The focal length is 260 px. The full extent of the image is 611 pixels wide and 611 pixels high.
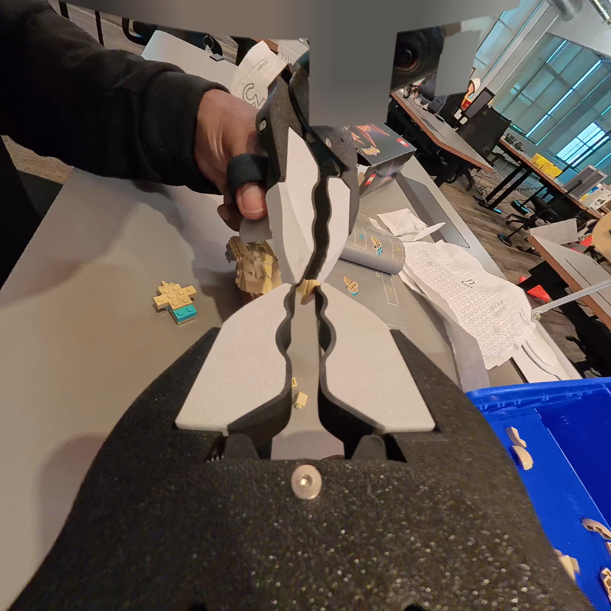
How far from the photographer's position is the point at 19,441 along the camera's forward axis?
142 millimetres

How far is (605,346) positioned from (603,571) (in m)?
1.595

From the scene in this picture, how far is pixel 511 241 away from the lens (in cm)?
372.1

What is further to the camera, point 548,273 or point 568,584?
point 548,273

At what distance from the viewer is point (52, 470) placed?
0.141m

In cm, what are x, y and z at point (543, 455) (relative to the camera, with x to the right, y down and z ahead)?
(27.6, 17.4, 29.8)

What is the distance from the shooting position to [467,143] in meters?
2.663

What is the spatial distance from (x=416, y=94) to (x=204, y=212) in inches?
138.78

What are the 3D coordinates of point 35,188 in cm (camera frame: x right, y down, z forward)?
(-36.9, -16.0, 35.0)

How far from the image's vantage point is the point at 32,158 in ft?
3.794

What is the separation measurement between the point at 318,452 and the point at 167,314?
6.60 inches

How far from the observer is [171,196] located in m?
0.299

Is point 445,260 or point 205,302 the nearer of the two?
point 205,302

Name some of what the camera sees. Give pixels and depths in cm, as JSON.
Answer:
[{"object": "grey table", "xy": [82, 347], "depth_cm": 17.9}, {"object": "tan model", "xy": [254, 268], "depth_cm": 21.2}, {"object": "blue bin", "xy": [555, 463], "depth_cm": 29.9}, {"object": "tan-and-teal plate build", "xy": [177, 302], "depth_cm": 20.9}]

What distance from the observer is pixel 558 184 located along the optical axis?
320.9 cm

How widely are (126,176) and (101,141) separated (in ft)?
0.128

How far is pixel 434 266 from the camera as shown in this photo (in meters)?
0.406

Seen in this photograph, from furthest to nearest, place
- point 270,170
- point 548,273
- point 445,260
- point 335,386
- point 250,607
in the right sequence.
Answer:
point 548,273 > point 445,260 > point 270,170 > point 335,386 > point 250,607
